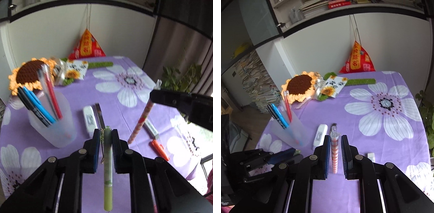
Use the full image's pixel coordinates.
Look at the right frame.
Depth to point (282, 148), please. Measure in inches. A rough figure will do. Approx. 11 inches
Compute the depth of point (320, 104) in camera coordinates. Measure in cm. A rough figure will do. Approx. 37 centimeters
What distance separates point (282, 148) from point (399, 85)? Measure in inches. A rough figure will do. Approx. 19 inches
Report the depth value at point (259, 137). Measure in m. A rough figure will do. Approx. 1.16 meters
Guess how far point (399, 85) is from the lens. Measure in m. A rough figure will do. Approx. 0.31 meters
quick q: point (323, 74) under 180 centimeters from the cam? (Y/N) Y
